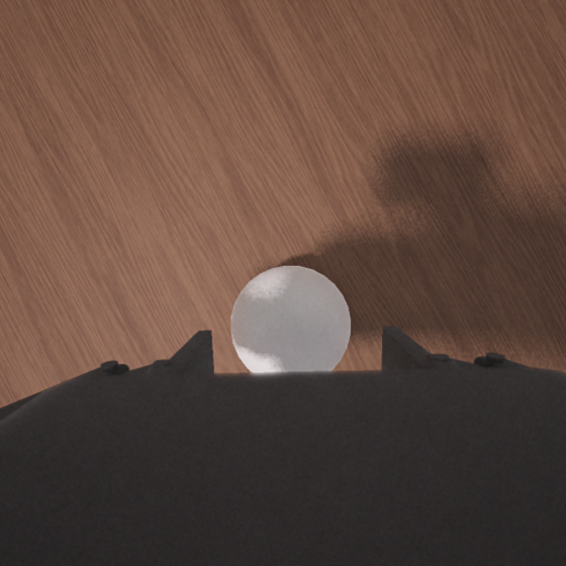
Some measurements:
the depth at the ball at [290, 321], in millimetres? 155
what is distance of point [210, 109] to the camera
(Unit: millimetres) 221
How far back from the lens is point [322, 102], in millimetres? 220
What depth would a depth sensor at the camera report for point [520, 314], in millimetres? 218
